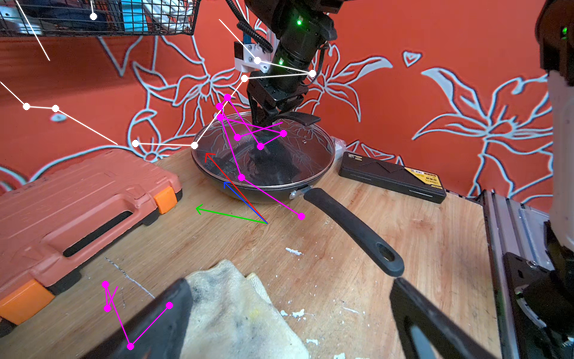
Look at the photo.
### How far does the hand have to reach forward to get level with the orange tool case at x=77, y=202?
About 0.20 m.

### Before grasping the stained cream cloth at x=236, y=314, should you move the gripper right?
No.

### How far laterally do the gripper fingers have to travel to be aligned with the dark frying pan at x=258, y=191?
0.05 m to the left.

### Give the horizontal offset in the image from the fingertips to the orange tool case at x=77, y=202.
0.33 m to the left.

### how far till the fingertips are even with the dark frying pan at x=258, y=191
About 0.22 m.

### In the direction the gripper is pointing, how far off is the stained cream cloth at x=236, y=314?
About 0.08 m.

